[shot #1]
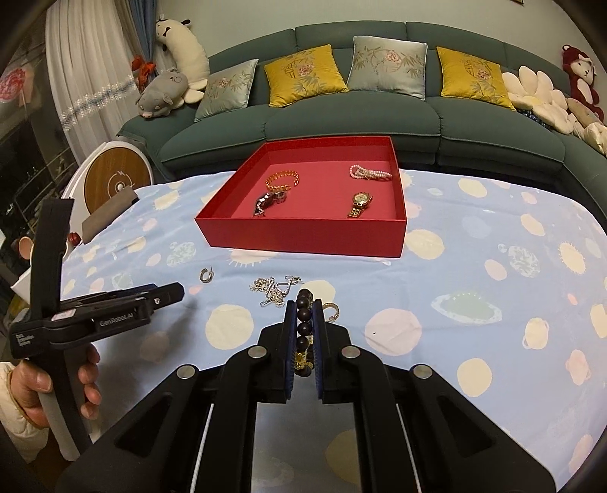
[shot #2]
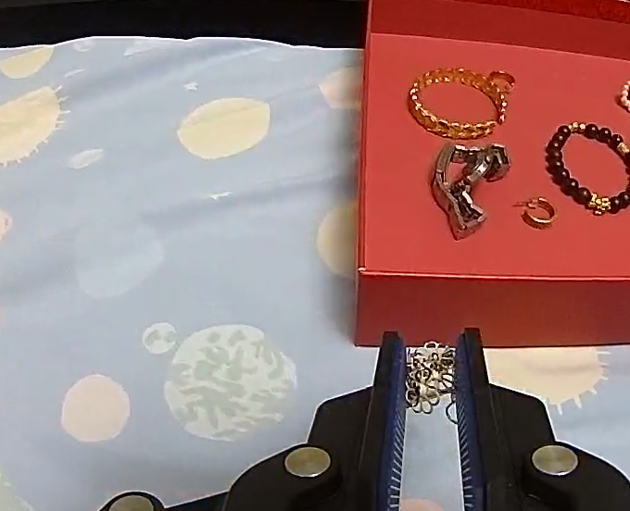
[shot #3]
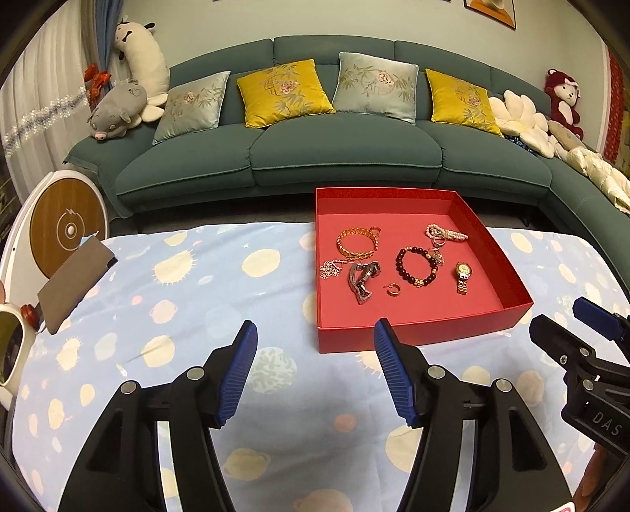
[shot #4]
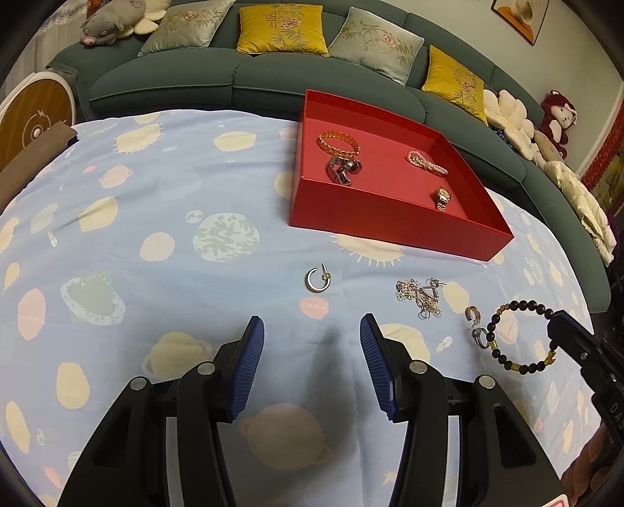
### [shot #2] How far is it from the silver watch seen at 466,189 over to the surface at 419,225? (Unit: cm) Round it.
3

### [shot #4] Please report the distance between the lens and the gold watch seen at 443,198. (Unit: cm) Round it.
27

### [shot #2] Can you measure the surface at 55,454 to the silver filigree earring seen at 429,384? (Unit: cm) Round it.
15

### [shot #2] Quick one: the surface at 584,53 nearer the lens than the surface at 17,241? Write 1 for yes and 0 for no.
0

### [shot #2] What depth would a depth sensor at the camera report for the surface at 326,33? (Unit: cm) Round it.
111

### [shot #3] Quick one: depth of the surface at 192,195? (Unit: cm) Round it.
88

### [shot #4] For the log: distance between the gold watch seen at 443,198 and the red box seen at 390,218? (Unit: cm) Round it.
14

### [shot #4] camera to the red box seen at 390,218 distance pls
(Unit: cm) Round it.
18

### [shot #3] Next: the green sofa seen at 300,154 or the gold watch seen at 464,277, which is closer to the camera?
gold watch

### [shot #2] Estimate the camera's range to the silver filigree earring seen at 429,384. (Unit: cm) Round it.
14

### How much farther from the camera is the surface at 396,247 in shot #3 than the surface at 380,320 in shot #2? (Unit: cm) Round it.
12

